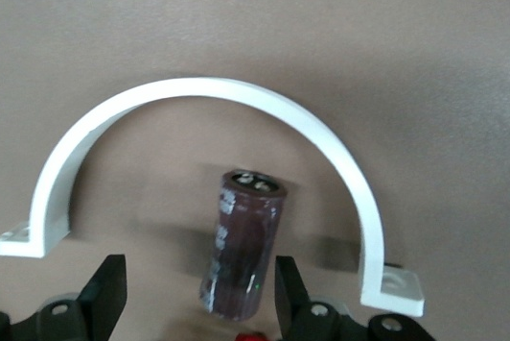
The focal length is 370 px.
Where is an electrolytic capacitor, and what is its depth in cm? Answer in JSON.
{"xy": [242, 242], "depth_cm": 15.5}
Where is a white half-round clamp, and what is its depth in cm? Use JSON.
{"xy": [200, 87], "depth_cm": 15.1}
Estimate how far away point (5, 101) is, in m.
0.190
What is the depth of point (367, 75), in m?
0.161
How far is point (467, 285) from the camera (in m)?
0.175
